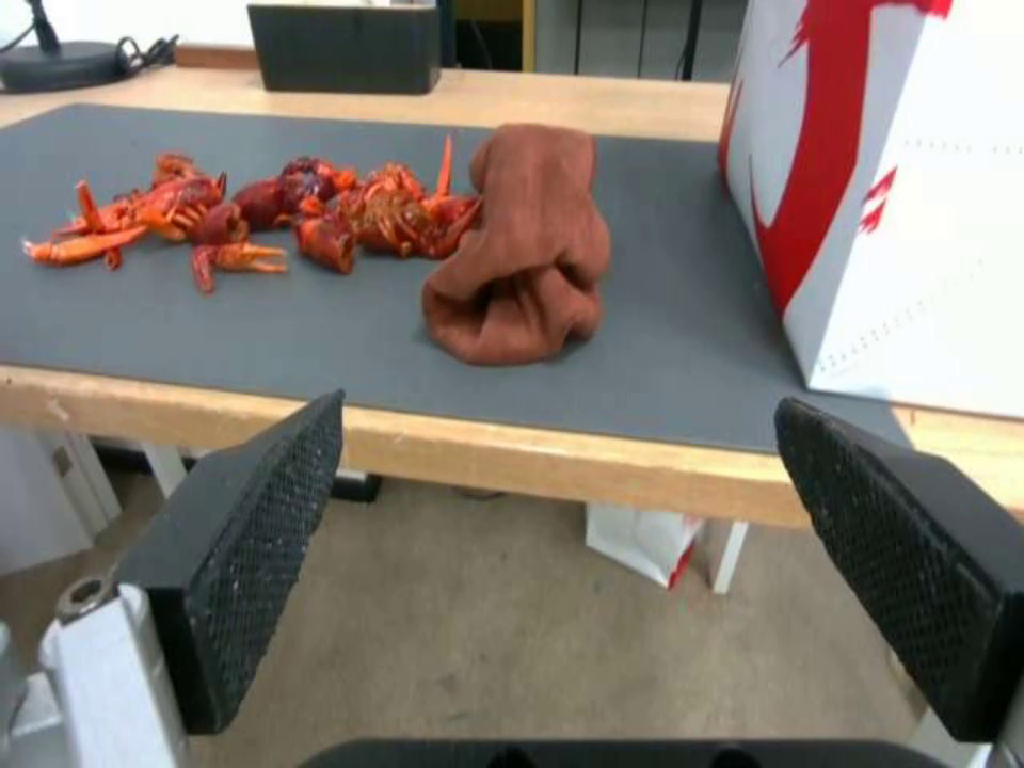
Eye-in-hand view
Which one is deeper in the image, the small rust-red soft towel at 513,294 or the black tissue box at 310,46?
The black tissue box.
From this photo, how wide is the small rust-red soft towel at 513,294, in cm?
7.9 cm.
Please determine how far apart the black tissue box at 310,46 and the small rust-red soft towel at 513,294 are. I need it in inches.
22.2 in.
